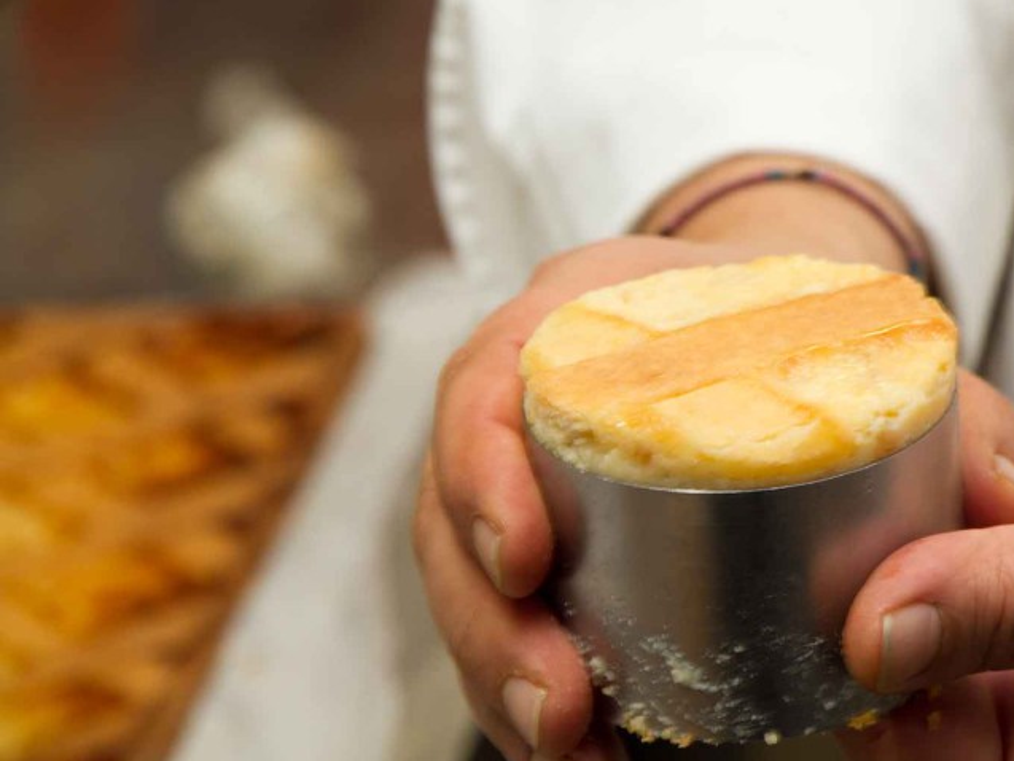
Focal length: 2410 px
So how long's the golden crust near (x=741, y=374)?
The object referred to as the golden crust near (x=741, y=374) is roughly 0.071m long.
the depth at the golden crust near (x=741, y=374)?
The golden crust near (x=741, y=374) appears at a camera distance of 0.393m.
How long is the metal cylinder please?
The longest measurement of the metal cylinder is around 0.065m.
